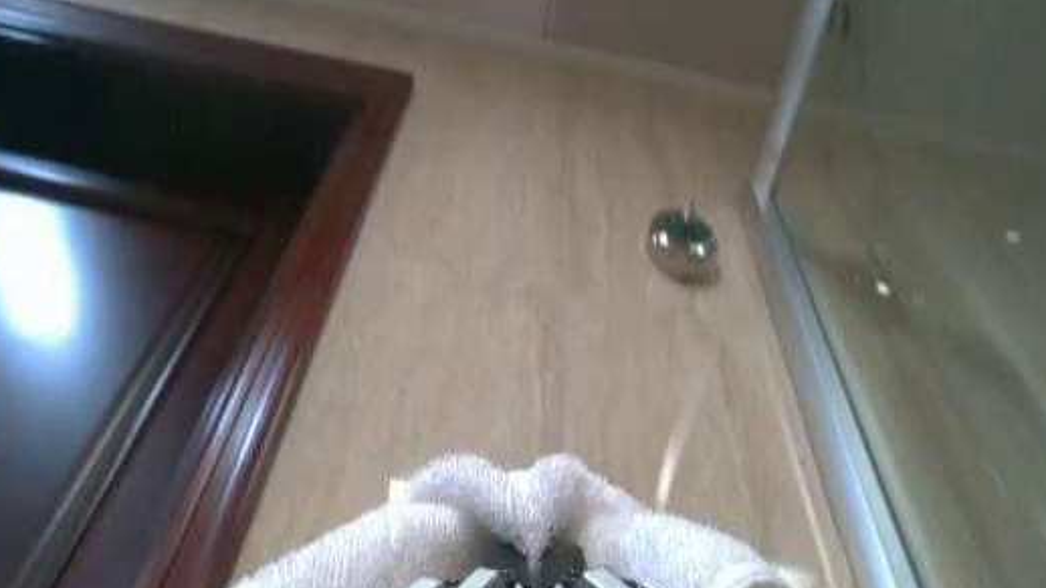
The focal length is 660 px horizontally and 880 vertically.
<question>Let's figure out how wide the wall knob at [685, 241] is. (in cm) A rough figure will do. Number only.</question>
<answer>8</answer>
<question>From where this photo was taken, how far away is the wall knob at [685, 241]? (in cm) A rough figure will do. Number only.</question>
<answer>77</answer>
